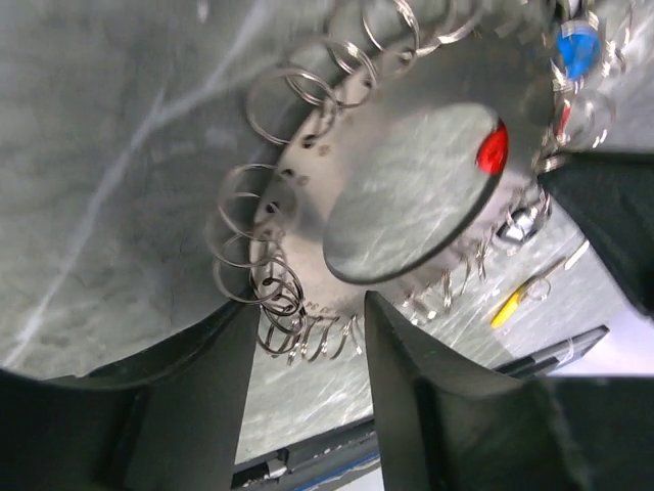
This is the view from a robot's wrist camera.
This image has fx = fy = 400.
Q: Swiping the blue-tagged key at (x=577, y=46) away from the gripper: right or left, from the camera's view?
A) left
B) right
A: B
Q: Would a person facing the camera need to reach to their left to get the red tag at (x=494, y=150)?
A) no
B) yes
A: B
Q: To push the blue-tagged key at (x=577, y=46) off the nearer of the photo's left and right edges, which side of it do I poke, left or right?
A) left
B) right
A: A
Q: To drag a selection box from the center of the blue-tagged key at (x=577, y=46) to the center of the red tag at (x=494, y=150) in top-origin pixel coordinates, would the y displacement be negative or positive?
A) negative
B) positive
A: B
